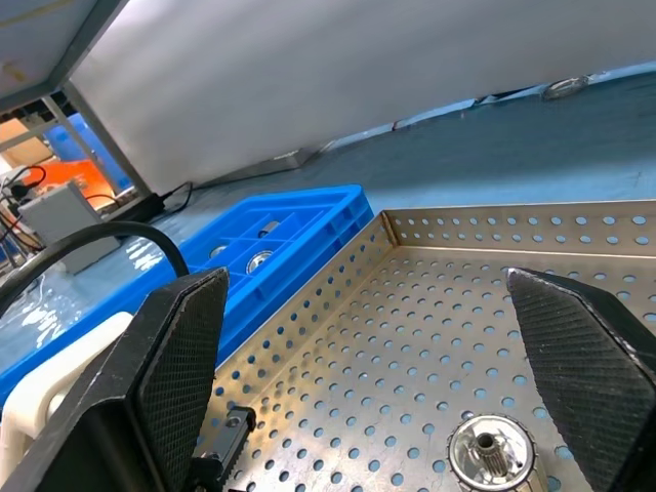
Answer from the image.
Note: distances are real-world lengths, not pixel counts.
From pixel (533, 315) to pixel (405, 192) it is 38.2cm.
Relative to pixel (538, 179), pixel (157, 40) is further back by 53.0cm.
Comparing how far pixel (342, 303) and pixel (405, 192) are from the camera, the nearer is pixel (342, 303).
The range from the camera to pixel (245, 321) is 30.3cm.
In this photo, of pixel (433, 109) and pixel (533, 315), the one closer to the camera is pixel (533, 315).
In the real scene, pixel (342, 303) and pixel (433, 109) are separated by 44.0cm, point to point.
